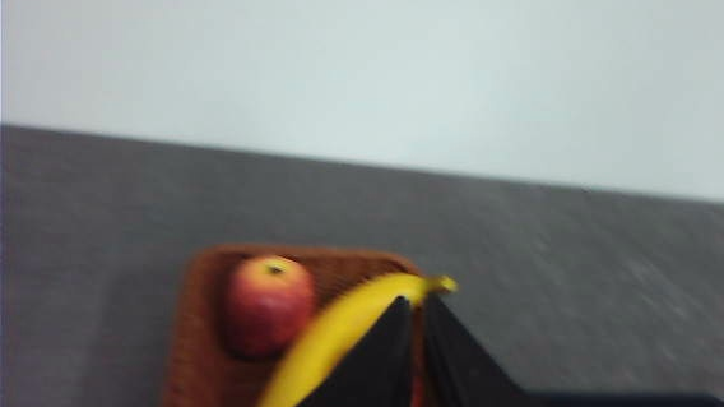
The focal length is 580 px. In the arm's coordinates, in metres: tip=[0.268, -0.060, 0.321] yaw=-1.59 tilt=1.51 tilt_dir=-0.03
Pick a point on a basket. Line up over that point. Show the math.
Basket: pixel (195, 378)
Going straight down, the gripper lands: below the picture
Offset right in the picture ~ -0.098 m
Offset up in the picture ~ 0.191 m
Picture right, in the arm's axes = (cos(yaw), sin(yaw)) = (cos(-1.59), sin(-1.59)) = (-0.019, -1.000)
Picture up, in the arm's axes = (-sin(yaw), cos(yaw)) = (1.000, -0.019)
Move = offset right * picture right + offset up * picture up = -0.098 * (-0.019, -1.000) + 0.191 * (1.000, -0.019) = (0.193, 0.094) m
Target = tip + move = (0.268, -0.060) + (0.193, 0.094) = (0.461, 0.034) m
Distance to move = sqrt(0.193**2 + 0.094**2) = 0.215 m
Lined up to begin with (within 0.02 m)? 0.215 >= 0.02, so no
